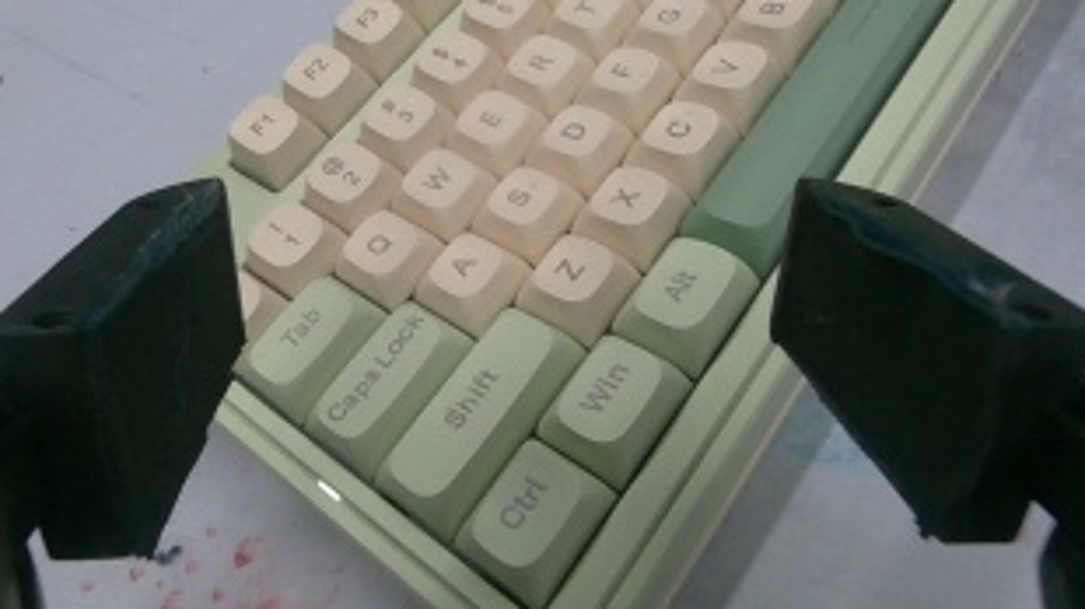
| the Ctrl at (523, 537) aperture needed | 1.7 cm |
| camera depth of the Ctrl at (523, 537) | 11.8 cm |
| the keyboard at (673, 33) distance from viewpoint | 16.5 cm |
